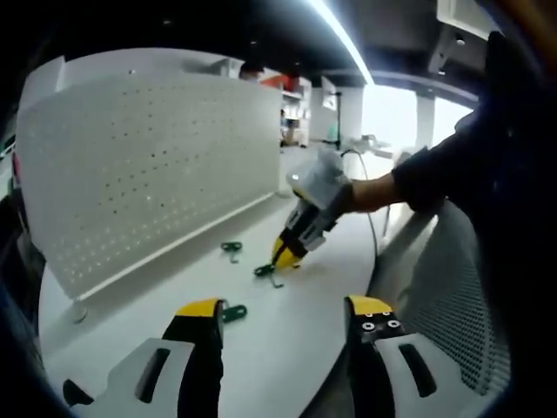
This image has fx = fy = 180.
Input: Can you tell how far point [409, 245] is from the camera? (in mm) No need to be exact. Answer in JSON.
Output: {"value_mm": 271}
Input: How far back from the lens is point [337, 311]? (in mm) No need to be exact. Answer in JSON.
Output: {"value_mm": 232}
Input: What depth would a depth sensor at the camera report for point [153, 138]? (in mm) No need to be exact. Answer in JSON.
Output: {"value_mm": 262}
